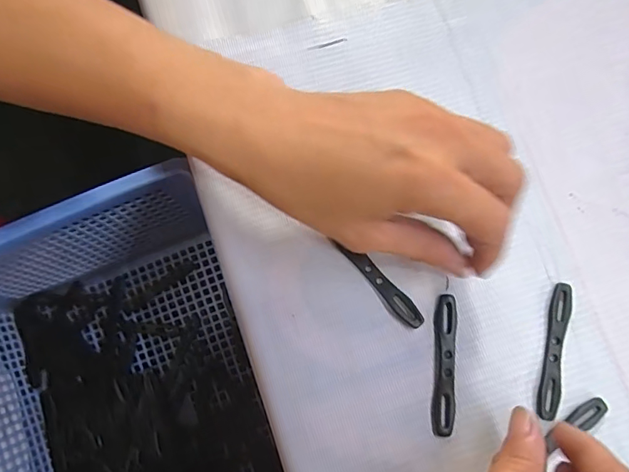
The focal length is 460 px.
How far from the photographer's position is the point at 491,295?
0.25 m

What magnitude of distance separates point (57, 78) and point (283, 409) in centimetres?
19.0

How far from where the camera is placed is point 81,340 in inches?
15.44

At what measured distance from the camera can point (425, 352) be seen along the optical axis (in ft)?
0.78

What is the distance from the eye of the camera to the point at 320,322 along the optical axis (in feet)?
0.79

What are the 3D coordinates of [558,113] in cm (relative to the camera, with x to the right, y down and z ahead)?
(14.2, -7.1, 26.9)

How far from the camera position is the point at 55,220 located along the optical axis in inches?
12.13

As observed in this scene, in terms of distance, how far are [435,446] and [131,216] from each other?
252mm

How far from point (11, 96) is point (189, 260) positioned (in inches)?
7.36

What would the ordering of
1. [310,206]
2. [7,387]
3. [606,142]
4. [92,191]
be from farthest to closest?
[7,387] → [92,191] → [606,142] → [310,206]

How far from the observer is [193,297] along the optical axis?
0.39 meters

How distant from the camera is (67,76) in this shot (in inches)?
8.22

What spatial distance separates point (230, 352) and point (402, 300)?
19.3cm

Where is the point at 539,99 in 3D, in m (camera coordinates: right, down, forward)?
(0.131, -0.079, 0.270)

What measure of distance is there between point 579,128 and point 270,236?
188 mm

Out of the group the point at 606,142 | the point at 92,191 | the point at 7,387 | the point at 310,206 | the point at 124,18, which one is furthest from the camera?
the point at 7,387

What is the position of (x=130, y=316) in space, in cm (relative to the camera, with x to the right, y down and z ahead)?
(-15.5, 6.8, 39.2)

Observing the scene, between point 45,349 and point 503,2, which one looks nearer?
point 503,2

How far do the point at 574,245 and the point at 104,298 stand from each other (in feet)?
1.17

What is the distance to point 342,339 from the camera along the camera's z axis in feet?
0.78

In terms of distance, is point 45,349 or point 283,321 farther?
point 45,349

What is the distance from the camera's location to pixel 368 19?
28.0 cm

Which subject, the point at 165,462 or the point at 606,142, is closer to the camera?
the point at 606,142
